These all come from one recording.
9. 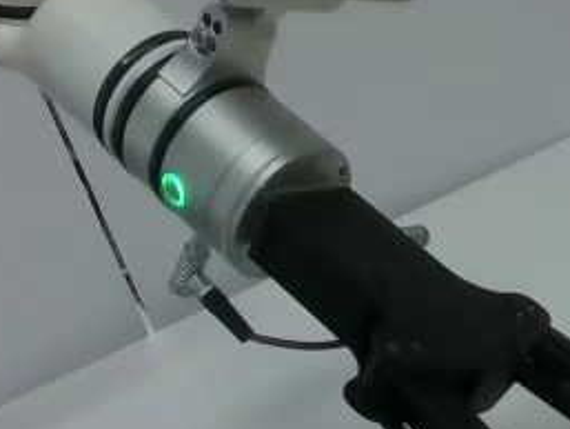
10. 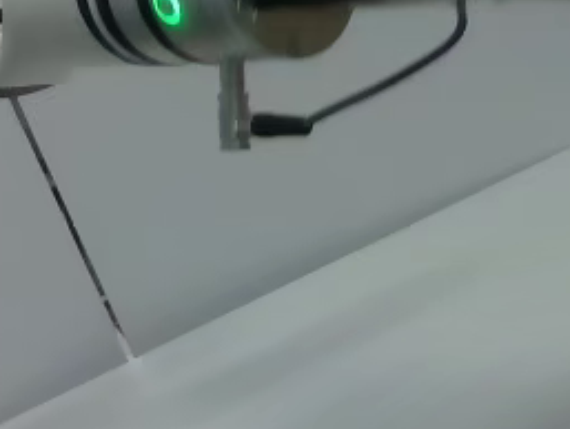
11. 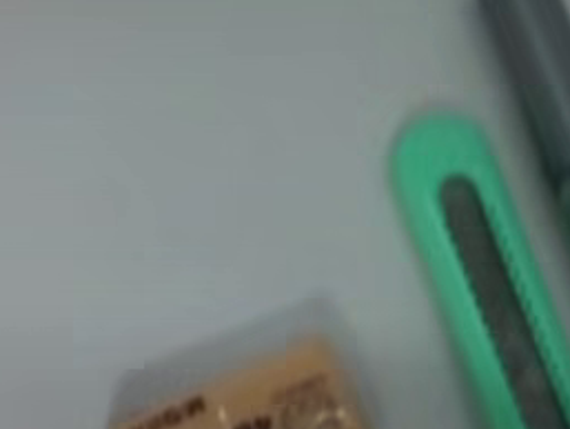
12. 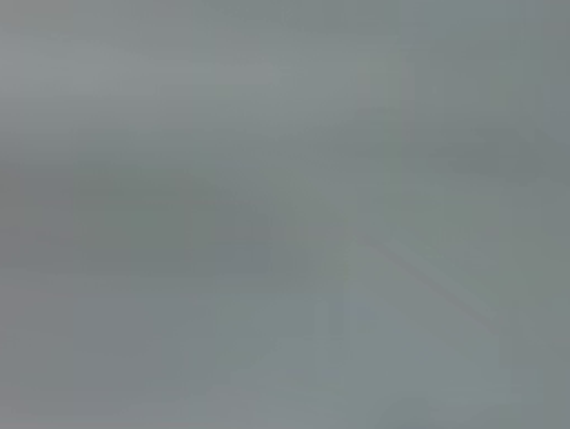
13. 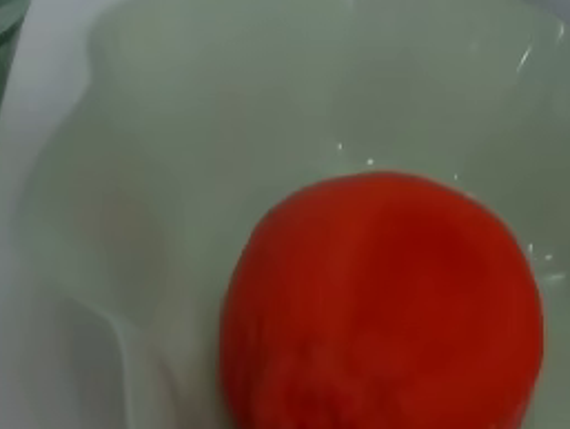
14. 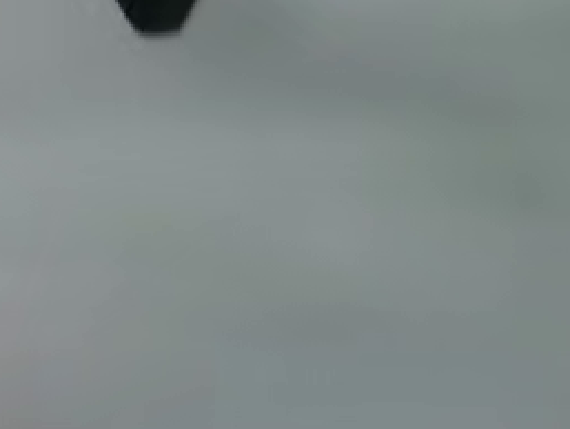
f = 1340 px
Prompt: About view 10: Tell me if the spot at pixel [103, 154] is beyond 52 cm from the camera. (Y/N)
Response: Y

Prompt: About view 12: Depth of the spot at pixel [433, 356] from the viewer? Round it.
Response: ~29 cm

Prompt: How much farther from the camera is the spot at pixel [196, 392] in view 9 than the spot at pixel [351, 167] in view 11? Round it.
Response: 57 cm

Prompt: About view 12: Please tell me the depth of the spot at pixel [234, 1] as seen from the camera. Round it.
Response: ~32 cm

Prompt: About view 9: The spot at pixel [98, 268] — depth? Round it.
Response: ~90 cm

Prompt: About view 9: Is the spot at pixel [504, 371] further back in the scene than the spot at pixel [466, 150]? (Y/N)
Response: N

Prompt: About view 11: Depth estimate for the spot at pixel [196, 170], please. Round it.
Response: ~20 cm

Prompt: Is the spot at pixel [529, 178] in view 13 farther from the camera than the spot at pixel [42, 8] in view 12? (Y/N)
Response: Y

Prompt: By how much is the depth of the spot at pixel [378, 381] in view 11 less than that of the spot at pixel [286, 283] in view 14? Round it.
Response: 12 cm

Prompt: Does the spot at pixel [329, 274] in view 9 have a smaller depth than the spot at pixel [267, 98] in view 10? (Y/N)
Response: Y

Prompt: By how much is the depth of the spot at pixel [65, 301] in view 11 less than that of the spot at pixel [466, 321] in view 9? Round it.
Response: 25 cm

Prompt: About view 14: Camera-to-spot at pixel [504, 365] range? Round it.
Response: ~31 cm

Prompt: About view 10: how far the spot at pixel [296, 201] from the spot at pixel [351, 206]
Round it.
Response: ~4 cm

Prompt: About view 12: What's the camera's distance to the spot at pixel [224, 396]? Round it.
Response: ~28 cm

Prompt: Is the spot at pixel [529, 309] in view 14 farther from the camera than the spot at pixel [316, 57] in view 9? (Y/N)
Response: N

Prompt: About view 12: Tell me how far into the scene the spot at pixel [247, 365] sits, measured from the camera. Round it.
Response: ~28 cm

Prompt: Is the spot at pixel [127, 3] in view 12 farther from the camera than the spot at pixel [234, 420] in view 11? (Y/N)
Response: Y

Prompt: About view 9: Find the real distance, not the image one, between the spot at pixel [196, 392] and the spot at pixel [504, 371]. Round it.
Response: ~36 cm

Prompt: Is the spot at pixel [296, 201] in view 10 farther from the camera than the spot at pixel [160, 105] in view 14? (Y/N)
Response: Y

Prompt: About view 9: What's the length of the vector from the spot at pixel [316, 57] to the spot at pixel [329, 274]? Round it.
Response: ~47 cm

